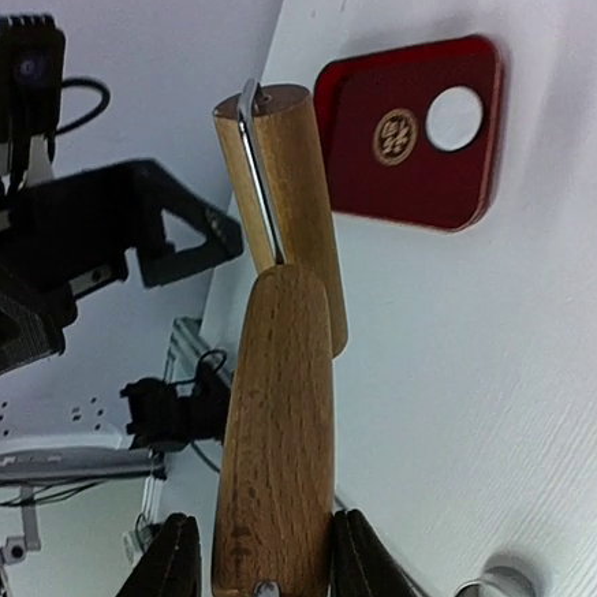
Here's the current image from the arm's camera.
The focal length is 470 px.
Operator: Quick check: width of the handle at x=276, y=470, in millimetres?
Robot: It measures about 23 mm.
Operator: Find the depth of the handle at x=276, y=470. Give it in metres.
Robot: 0.087 m from the camera.
